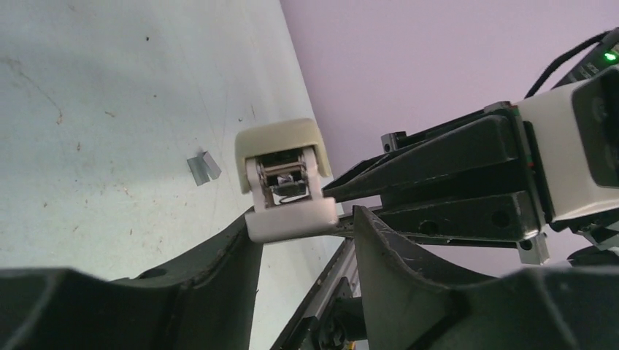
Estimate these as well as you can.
(1) How far do you reckon point (113, 247) is from point (309, 38), in millimeters?
Solution: 703 mm.
(2) Point (113, 247) is it farther from camera than point (344, 78)? Yes or no?
Solution: No.
(3) So how far away from us is point (500, 270) in this picture, in millimeters?
Solution: 700 mm.
(4) Compute the depth of point (368, 300) in camera coordinates. In millimeters, please.
Solution: 108 mm.
